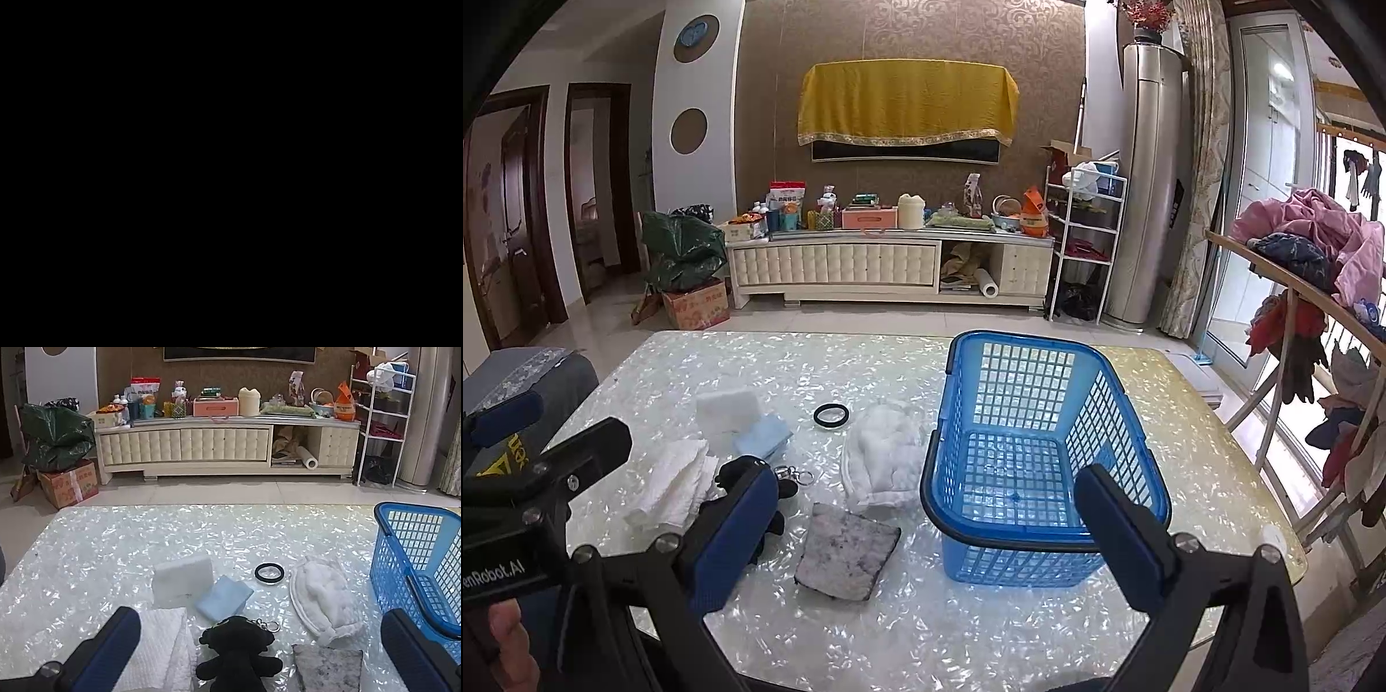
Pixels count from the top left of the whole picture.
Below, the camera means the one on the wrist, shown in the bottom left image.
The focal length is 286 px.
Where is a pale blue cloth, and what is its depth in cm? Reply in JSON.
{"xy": [223, 597], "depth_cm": 39.8}
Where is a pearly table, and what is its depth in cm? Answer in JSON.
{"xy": [77, 566], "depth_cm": 44.6}
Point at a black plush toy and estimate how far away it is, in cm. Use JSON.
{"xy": [238, 671], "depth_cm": 27.0}
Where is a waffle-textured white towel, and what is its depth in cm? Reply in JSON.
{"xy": [161, 659], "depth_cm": 25.9}
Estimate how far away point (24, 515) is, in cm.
135.6
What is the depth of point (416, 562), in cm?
46.8
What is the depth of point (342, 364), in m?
1.750
